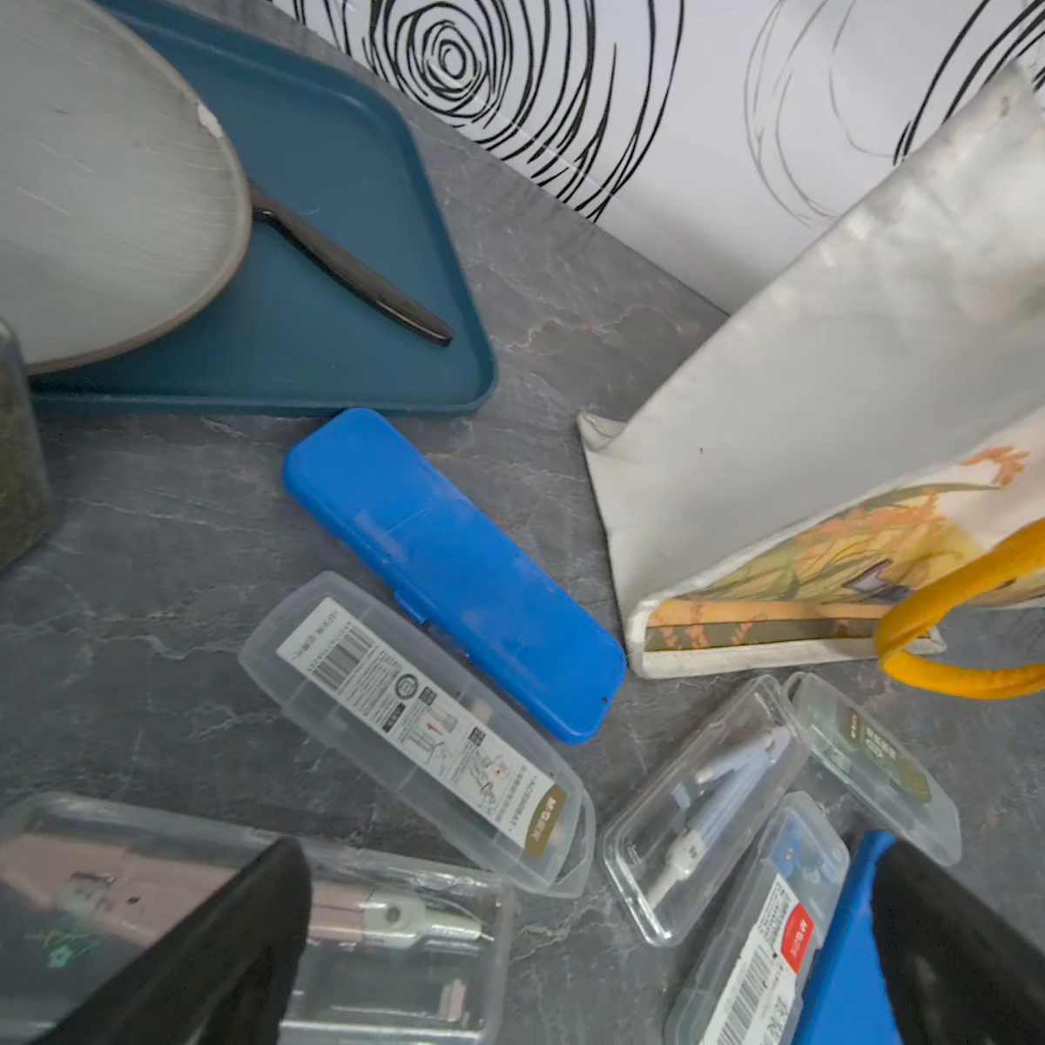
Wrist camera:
Would you mind estimating how wide the labelled frosted case seen at (677, 839) is in meters?
Answer:
0.054 meters
Distance from the labelled frosted case seen at (677, 839) to the blue case seen at (468, 582) in meters?
Answer:
0.136 meters
